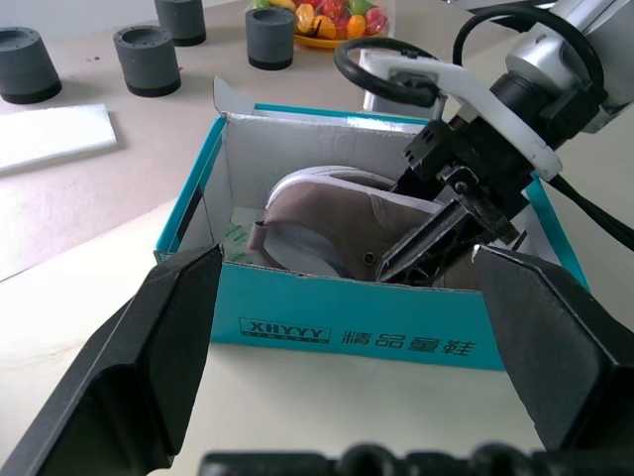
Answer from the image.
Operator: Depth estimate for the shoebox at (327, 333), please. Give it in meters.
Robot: 0.210 meters.
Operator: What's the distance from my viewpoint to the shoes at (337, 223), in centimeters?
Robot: 20.6 centimeters.
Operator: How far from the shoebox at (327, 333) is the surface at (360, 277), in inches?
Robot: 1.4 inches.
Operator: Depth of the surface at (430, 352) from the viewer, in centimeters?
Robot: 21.6 centimeters.
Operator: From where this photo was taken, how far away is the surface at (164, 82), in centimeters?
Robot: 38.9 centimeters.
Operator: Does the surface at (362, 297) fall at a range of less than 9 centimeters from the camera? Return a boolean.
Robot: False
